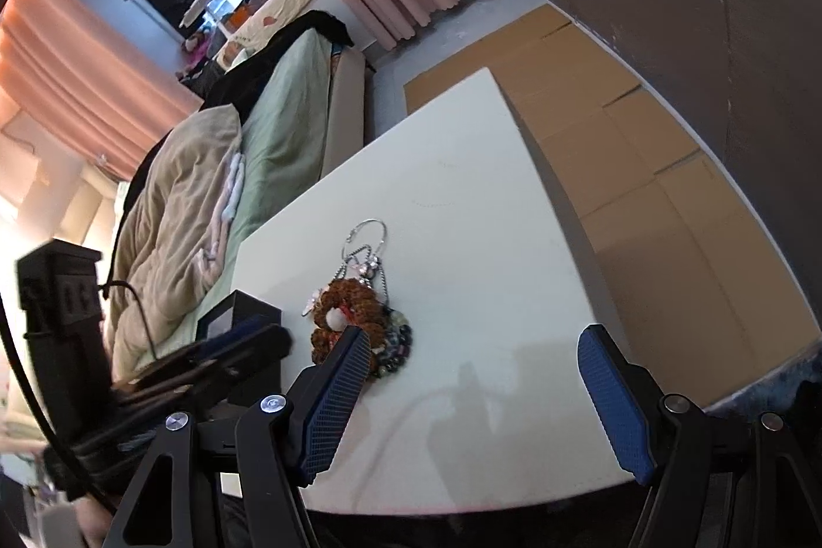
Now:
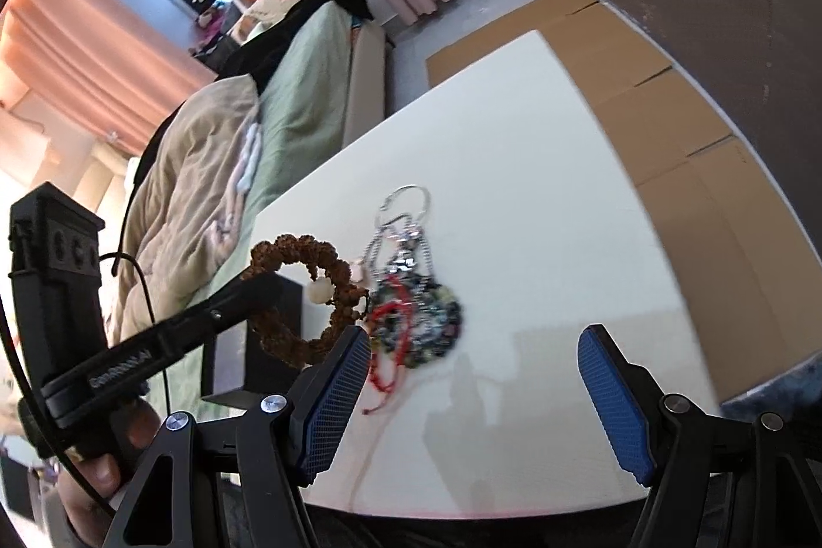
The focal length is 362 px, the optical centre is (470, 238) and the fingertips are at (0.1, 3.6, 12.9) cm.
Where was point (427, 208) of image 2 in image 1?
[385, 240]
